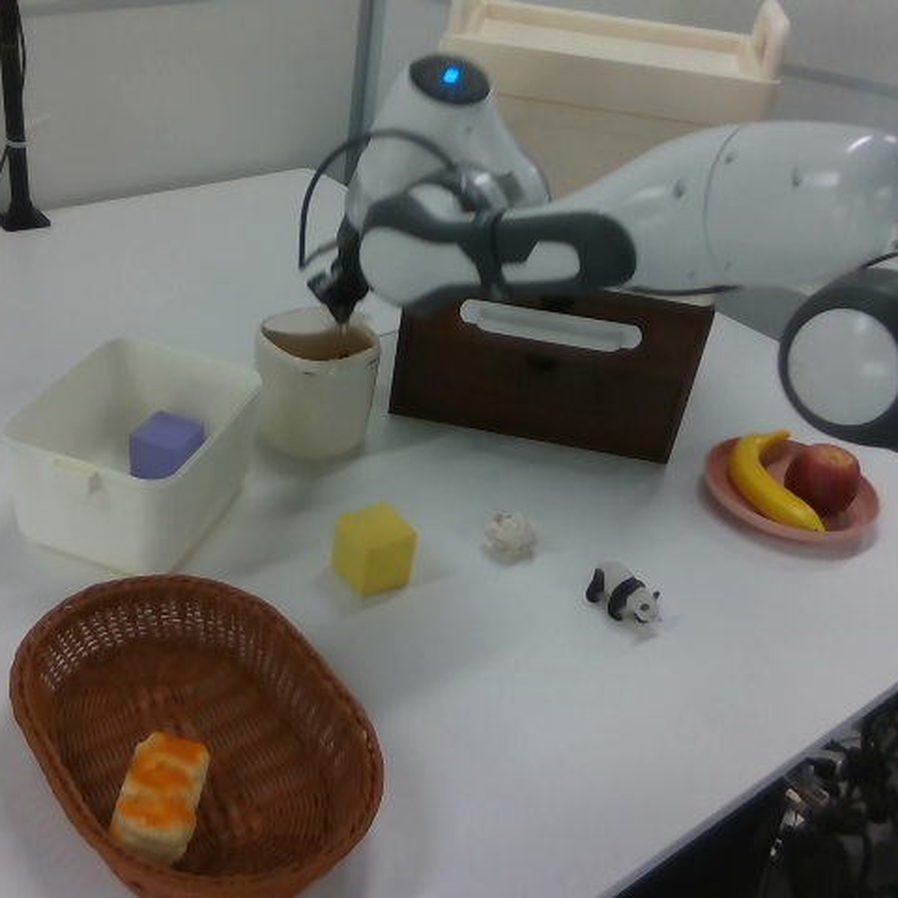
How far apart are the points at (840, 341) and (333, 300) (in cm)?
60.5
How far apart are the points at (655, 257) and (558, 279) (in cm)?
7.1
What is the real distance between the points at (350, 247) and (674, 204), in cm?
40.1
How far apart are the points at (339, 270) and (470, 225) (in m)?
0.30
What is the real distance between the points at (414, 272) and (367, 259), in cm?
4.7
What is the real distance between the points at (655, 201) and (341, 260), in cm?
41.2
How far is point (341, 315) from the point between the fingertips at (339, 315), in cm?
1.6
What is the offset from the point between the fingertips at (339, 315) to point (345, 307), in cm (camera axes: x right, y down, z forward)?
0.6, -0.5, -2.9
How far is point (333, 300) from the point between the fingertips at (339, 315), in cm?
8.4
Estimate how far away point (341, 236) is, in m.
1.11
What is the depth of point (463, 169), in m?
0.95
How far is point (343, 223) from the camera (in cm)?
110.4
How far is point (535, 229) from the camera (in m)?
0.82
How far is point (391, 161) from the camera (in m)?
0.98
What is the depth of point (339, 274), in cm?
113.8
